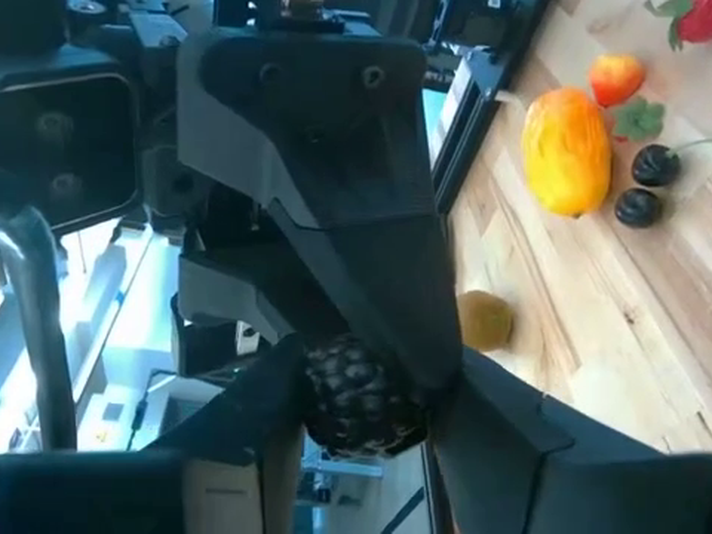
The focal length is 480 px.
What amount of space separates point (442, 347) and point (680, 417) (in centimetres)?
24.5

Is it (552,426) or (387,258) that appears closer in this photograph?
(552,426)

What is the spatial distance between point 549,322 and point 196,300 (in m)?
0.327

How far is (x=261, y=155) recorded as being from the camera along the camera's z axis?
0.311 feet

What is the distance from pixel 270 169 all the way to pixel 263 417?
0.050m

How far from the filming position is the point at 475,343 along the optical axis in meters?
0.446

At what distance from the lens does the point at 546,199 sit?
35.6cm

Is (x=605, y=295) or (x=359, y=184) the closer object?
(x=359, y=184)

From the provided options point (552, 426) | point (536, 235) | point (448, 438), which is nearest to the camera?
point (552, 426)

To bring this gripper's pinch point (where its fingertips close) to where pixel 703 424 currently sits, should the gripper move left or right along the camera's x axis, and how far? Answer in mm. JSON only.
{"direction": "right", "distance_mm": 172}

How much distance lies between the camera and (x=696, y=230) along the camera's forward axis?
0.898ft

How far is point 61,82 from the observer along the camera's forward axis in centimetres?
11.1

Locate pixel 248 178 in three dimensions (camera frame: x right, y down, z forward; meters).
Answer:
(-0.023, -0.019, 0.100)

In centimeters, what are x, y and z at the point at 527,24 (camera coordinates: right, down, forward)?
(16.9, -24.1, 48.7)

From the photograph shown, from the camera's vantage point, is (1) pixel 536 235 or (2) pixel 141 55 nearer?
(2) pixel 141 55

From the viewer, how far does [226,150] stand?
99 mm

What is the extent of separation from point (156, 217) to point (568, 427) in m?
0.125

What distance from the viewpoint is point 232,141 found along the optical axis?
0.097m

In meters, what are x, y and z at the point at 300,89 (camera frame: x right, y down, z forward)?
(-0.012, -0.038, 0.102)

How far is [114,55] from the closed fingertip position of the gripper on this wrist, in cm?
9.9

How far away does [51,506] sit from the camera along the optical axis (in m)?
0.033

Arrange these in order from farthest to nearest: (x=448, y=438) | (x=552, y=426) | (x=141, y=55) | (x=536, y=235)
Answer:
(x=536, y=235), (x=141, y=55), (x=448, y=438), (x=552, y=426)

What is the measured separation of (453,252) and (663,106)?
1.066 feet

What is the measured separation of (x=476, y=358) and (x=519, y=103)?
48.0cm

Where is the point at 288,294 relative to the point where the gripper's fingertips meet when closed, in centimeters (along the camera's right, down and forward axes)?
(-2.1, -1.3, 1.4)

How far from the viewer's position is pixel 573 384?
35.1 cm

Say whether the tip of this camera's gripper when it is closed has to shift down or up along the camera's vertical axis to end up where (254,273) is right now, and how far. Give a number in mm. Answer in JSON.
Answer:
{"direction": "up", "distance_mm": 18}
